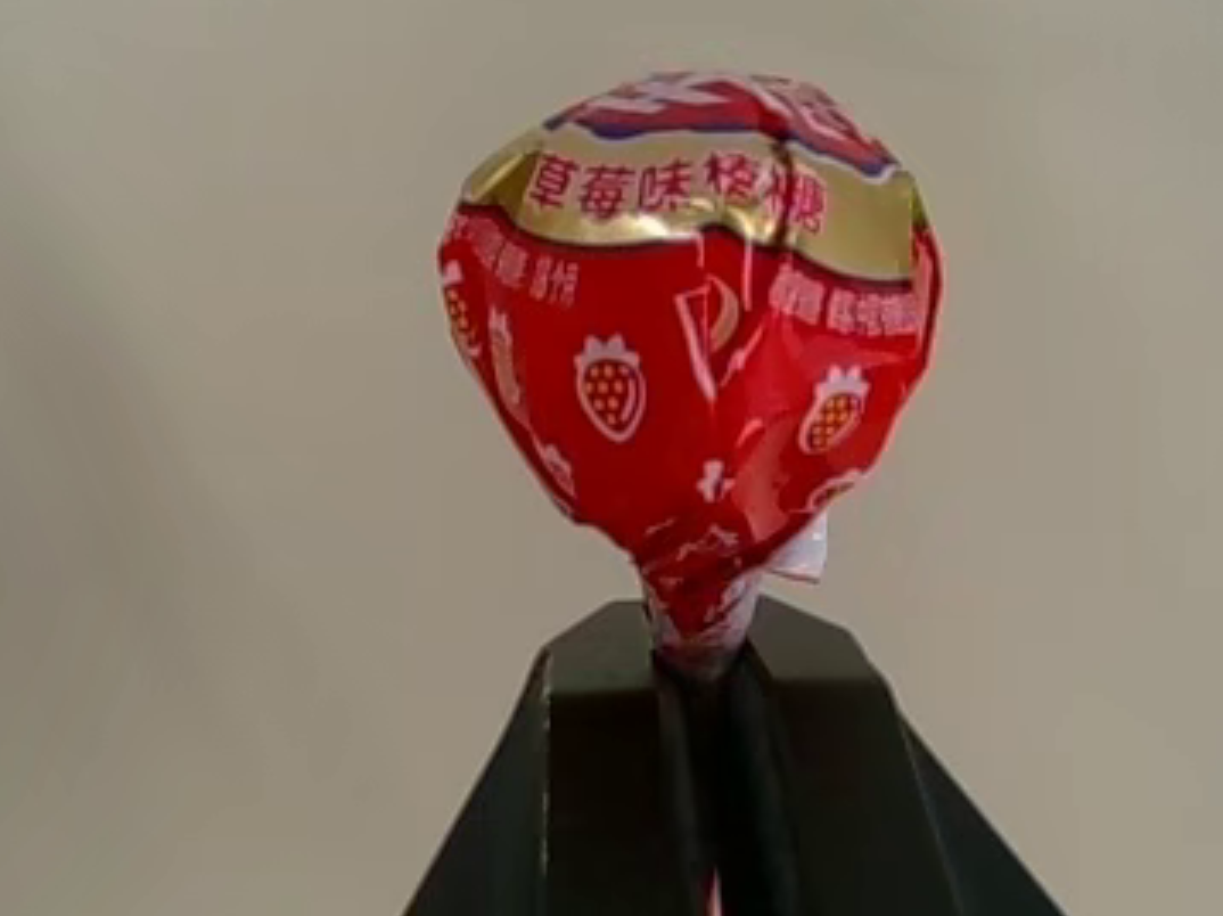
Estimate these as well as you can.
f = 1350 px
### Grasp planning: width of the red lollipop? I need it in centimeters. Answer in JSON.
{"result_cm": 2.9}

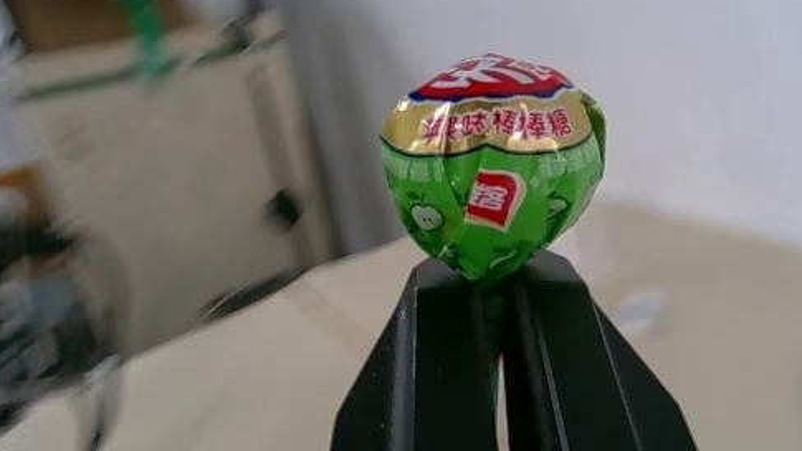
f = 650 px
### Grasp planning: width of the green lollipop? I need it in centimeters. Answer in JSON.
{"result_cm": 2.7}

